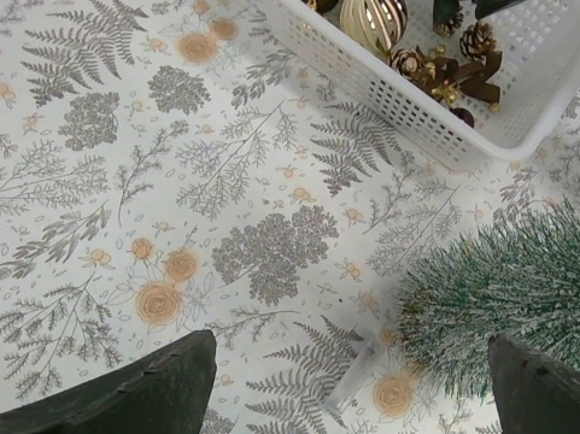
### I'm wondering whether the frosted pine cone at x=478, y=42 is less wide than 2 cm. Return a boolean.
false

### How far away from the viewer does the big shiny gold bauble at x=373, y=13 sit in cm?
49.1 cm

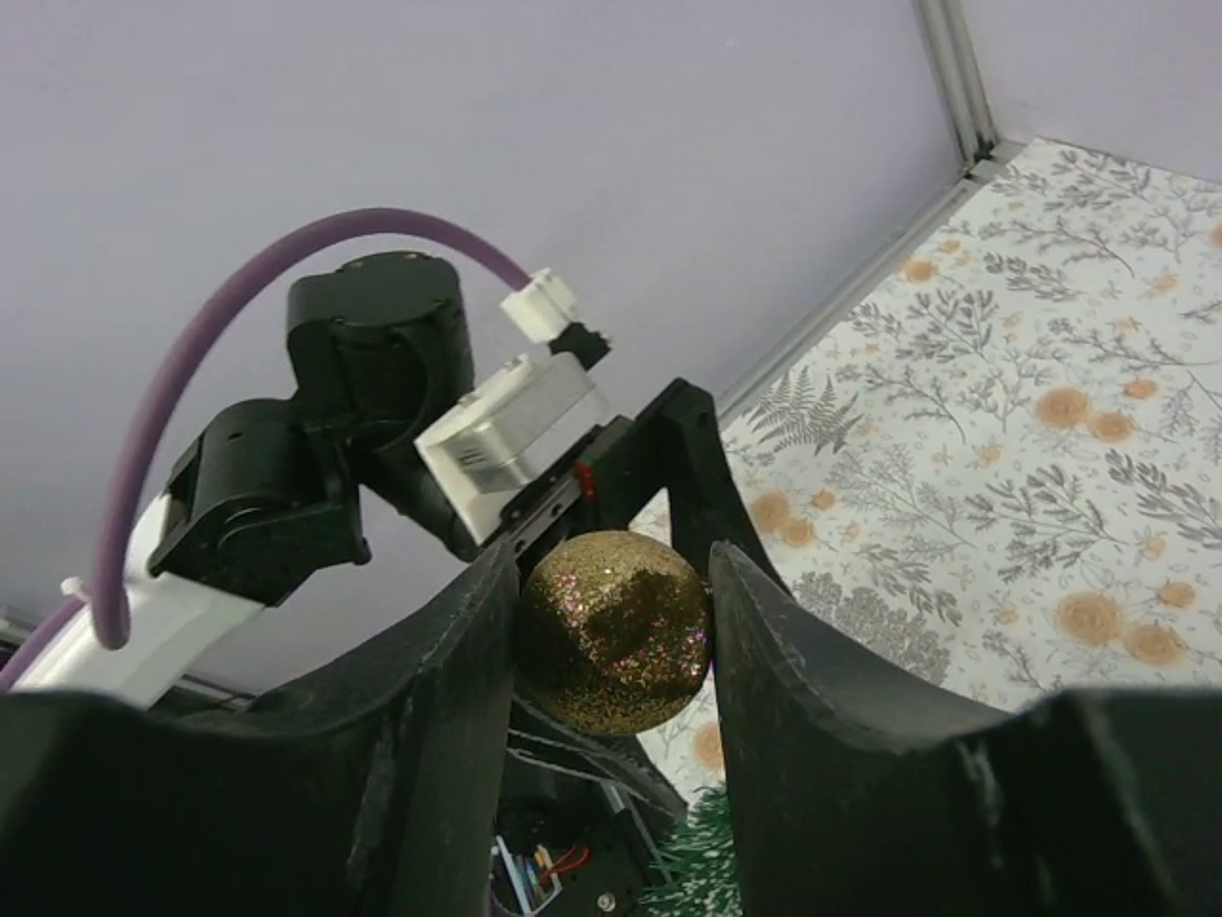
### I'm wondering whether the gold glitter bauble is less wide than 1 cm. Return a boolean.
false

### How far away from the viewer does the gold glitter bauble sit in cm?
12.3 cm

